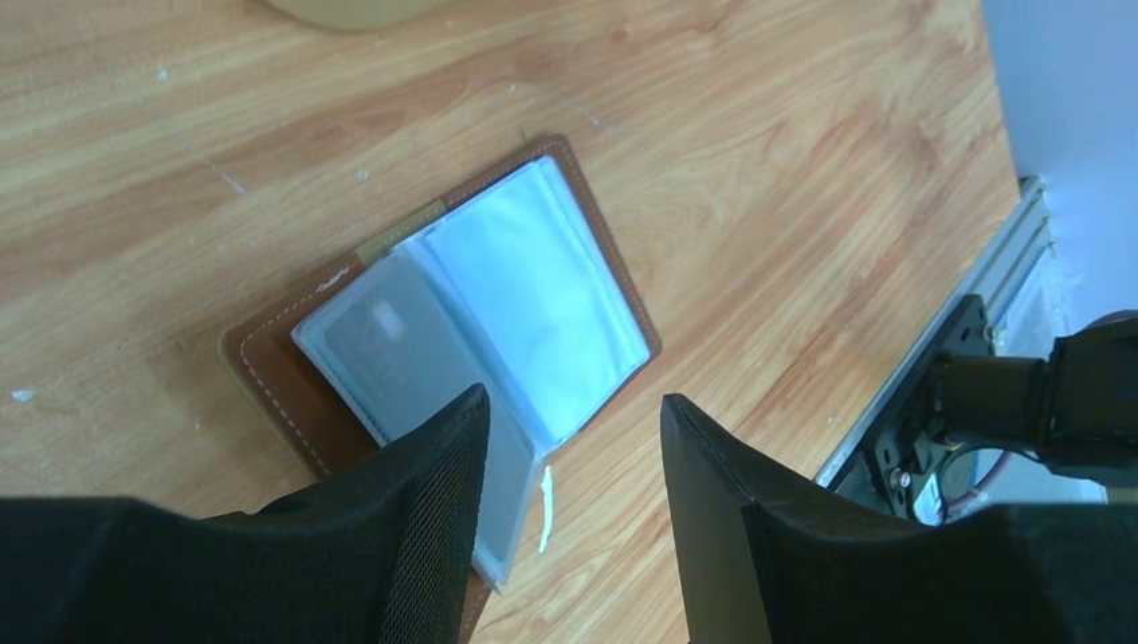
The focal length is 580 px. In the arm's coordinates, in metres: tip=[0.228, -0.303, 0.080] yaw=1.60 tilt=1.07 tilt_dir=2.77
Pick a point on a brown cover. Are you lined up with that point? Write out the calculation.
Brown cover: pixel (302, 405)
Going straight down, the gripper lands at: (460, 388)
Offset right in the image ≈ -0.054 m
Offset up in the image ≈ -0.005 m
Image right, in the arm's axes = (cos(yaw), sin(yaw)) = (cos(1.60), sin(1.60)) = (-0.029, 1.000)
Image up, in the arm's axes = (-sin(yaw), cos(yaw)) = (-1.000, -0.029)
Move = offset right * image right + offset up * image up = -0.054 * (-0.029, 1.000) + (-0.005) * (-1.000, -0.029) = (0.007, -0.054) m
Goal = tip + move = (0.228, -0.303) + (0.007, -0.054) = (0.235, -0.357) m
Distance to move = sqrt(0.007^2 + (-0.054)^2) = 0.054 m
Lined up (within 0.02 m)? 0.054 >= 0.02, so no
